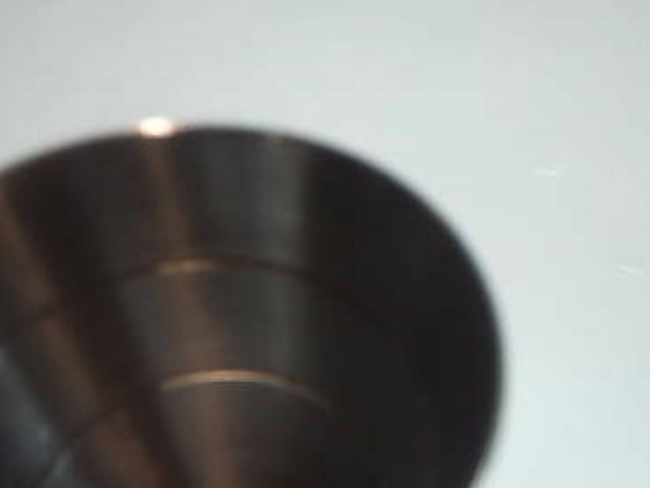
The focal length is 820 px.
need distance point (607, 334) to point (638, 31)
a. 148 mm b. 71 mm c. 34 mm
a. 148 mm
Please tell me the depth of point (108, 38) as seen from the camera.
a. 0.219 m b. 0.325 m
b. 0.325 m
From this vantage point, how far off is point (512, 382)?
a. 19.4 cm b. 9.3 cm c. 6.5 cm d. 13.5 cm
a. 19.4 cm
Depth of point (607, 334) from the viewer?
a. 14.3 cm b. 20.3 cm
b. 20.3 cm
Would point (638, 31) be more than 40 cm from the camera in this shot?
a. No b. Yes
a. No
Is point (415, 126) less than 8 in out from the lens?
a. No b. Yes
a. No
